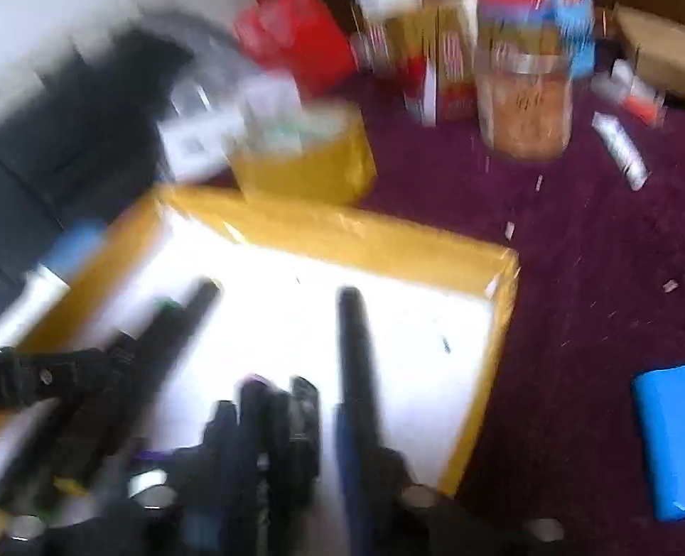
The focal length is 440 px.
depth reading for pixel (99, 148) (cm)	99
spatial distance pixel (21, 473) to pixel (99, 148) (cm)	105
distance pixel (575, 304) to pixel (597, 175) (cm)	14
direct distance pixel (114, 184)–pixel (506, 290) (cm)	109
